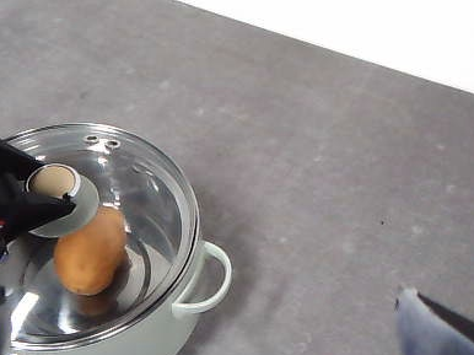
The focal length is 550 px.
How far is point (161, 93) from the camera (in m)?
0.820
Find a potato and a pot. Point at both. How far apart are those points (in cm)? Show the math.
Potato: at (92, 252), depth ≈ 52.5 cm
Pot: at (133, 342), depth ≈ 45.9 cm
Offset across the image ≈ 8.2 cm
Depth offset = 52.5 − 45.9 = 6.6 cm
Straight-line distance = √(offset across the image² + depth offset²) = √(8.2² + 6.6²) = 10.5 cm
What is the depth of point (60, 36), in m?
0.916
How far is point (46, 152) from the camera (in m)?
0.550
